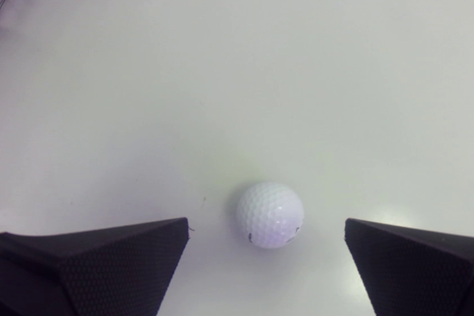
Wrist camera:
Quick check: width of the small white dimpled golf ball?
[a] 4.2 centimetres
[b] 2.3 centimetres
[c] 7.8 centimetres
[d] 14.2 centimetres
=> a
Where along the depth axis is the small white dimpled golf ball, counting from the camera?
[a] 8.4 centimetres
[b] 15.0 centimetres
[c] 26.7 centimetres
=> b
